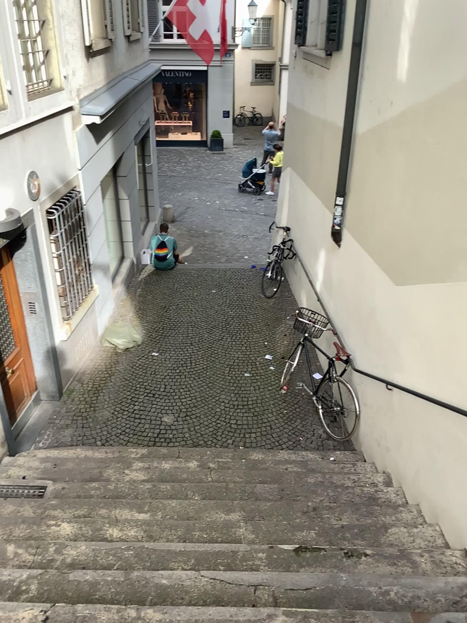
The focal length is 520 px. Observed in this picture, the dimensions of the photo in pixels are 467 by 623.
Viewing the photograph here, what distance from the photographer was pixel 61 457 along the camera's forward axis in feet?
15.4

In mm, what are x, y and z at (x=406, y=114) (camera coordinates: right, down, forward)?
(1334, -1462, 3971)

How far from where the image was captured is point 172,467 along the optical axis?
178 inches

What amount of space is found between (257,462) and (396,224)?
7.95 ft

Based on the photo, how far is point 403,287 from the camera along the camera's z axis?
4195 mm

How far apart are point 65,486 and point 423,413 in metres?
2.80

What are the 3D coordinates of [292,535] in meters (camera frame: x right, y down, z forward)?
(0.38, 1.48, 3.33)

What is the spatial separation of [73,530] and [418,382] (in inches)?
106

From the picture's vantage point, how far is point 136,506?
3.70 m

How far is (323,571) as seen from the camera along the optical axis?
2842 millimetres

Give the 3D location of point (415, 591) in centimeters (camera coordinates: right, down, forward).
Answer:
(93, 146, 263)

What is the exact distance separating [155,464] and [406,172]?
323 cm

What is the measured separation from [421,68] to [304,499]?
3.29 meters

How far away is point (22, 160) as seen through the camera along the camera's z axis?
15.4 ft

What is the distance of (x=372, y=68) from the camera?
4641 mm

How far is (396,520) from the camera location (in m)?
3.57

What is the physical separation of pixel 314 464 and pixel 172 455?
1307mm

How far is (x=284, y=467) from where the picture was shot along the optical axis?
460 cm
